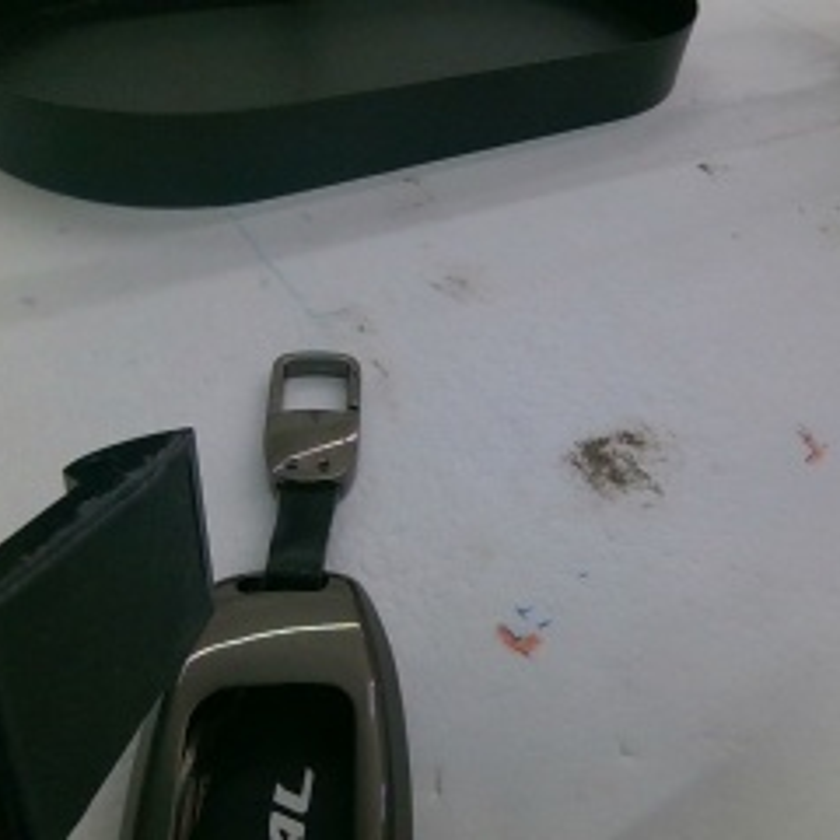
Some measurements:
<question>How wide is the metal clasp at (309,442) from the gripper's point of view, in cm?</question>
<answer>2.1 centimetres</answer>
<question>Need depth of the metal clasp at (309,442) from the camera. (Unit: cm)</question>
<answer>16.9 centimetres</answer>
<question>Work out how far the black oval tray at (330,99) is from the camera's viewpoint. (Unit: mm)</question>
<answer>228 millimetres</answer>
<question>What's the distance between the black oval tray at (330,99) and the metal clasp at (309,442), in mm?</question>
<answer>118 millimetres</answer>
